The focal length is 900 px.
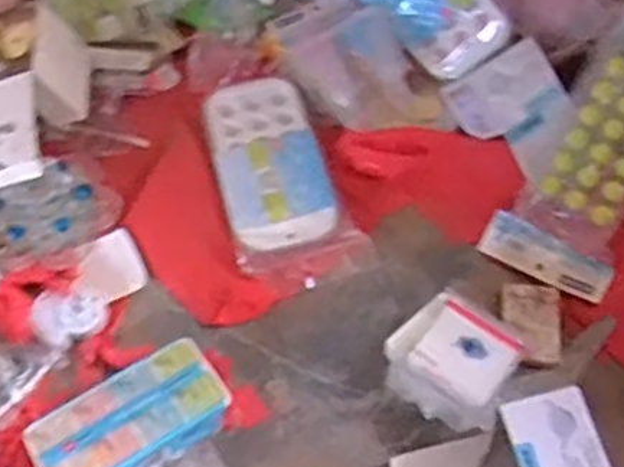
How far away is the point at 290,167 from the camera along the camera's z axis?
41.69 inches

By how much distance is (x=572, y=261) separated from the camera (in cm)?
101.7

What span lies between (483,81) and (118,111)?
1.502ft

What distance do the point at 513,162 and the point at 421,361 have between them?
0.286 meters

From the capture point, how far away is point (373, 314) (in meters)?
1.033

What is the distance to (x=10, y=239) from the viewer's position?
101.7 centimetres

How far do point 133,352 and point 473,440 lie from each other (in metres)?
0.367

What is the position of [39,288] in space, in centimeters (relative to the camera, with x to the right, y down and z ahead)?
(-30.3, 6.1, 100.9)

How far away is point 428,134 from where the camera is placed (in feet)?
3.517

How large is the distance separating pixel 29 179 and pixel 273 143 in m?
0.284

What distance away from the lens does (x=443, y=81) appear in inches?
44.28

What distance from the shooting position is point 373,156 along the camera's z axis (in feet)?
3.549

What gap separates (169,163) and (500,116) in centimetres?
40.7

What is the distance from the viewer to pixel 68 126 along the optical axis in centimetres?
113.3

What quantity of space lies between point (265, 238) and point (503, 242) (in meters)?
0.273

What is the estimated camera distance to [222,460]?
91.9cm

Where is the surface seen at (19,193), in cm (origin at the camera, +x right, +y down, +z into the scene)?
(-32.4, -4.5, 100.2)

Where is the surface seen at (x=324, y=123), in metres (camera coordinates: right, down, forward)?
(0.016, -0.139, 1.129)
